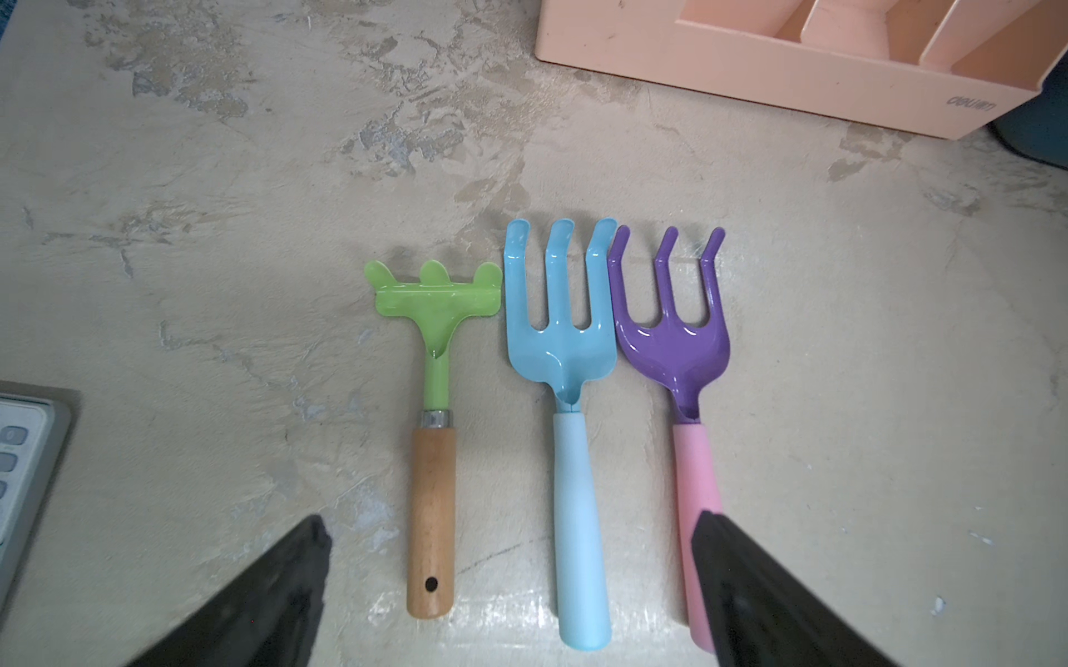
Suppose wrapping paper unrolled sideways across the frame reached the wooden handle at x=431, y=540 first and the pink handle at x=695, y=478 second. Which edge, right or left, did it start at?
Left.

Along the camera's left-right direction, which way would the wooden handle at x=431, y=540 have to move to get farther from the pink handle at x=695, y=478: left or right?
Left.

